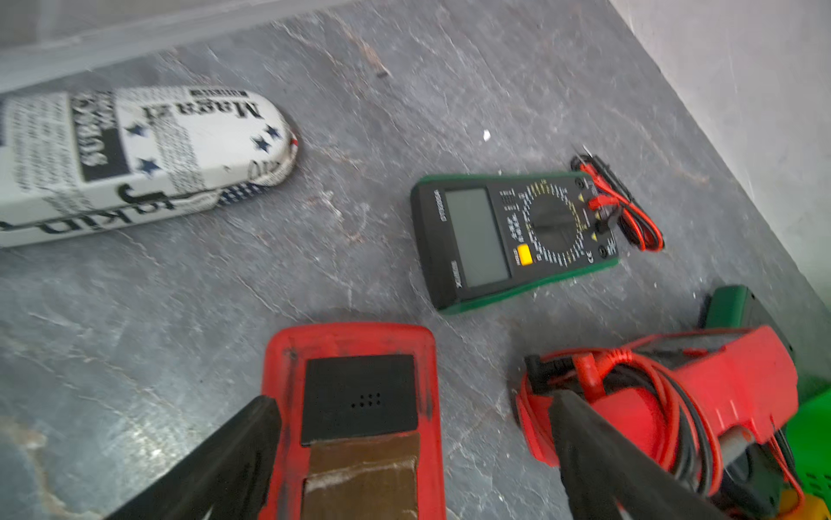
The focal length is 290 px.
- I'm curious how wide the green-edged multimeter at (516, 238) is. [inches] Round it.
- I'd put it at 3in.
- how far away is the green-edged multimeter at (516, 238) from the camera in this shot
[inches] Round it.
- About 8in from the camera.
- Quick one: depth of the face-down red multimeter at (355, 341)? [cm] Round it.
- Roughly 14cm.
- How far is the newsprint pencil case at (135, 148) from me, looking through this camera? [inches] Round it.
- Estimated at 5in.
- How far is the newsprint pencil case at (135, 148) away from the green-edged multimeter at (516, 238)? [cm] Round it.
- Around 22cm, point to point.
